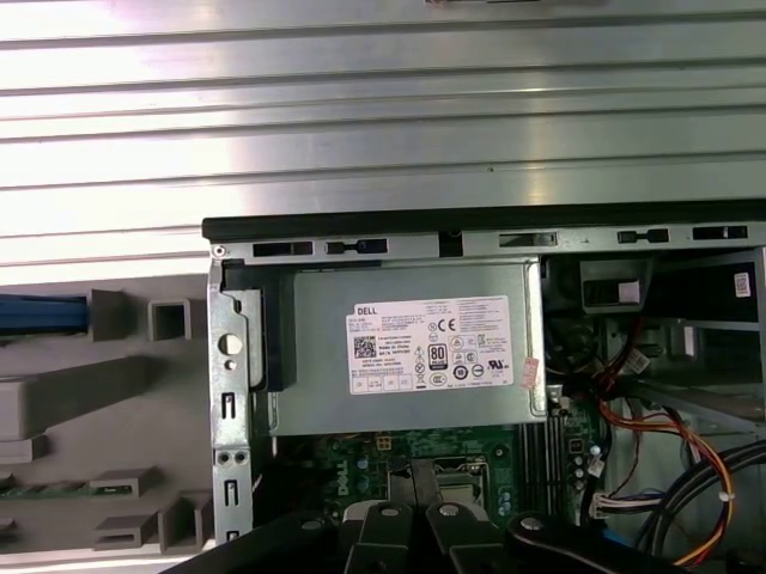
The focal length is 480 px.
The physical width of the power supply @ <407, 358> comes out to 75 mm.
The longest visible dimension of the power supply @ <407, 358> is 116 mm.
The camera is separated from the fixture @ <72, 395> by 275 mm.
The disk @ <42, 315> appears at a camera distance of 290 mm.
